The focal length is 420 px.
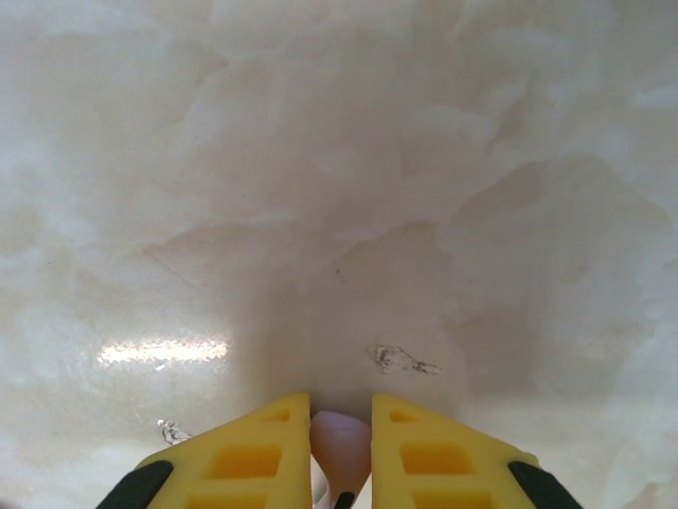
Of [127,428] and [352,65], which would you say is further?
[127,428]

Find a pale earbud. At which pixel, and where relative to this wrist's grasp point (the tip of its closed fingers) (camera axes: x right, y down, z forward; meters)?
[339, 451], offset (-0.001, 0.006, -0.004)

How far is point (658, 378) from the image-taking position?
0.092 m

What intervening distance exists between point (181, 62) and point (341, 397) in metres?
0.074

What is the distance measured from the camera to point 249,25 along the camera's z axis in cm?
7.1

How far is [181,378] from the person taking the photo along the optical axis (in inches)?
3.55

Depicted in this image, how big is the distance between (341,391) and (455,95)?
6.4 centimetres

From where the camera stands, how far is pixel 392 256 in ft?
0.273

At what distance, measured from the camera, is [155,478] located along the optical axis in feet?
0.195

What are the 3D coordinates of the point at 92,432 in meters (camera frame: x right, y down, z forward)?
(-0.056, 0.039, 0.094)

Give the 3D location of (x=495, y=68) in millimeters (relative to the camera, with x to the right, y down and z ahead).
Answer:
(28, -34, 74)

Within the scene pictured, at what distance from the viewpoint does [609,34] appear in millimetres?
73

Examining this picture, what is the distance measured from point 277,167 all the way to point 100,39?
37 millimetres

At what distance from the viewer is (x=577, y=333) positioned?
0.089 metres

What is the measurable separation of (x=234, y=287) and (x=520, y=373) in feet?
0.212

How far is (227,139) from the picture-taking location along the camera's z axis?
3.01 inches
